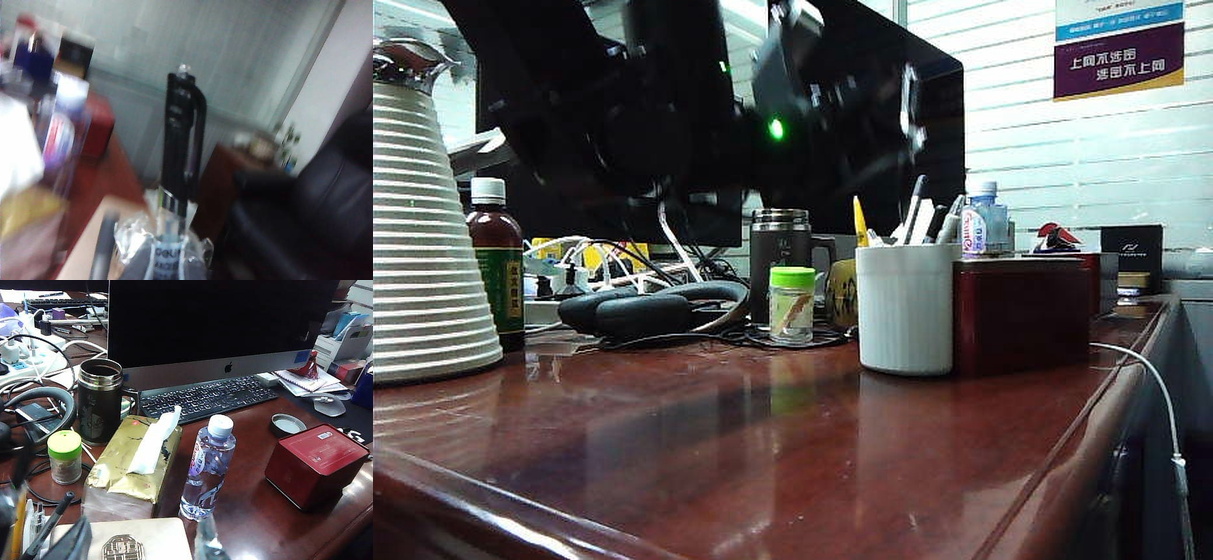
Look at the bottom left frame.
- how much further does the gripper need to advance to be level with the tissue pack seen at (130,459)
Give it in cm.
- 27.4 centimetres in the pointing direction.
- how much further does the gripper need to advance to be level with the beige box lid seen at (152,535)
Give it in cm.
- 15.7 centimetres in the pointing direction.
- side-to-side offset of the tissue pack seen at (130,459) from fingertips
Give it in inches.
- 2.2 inches to the left or so.
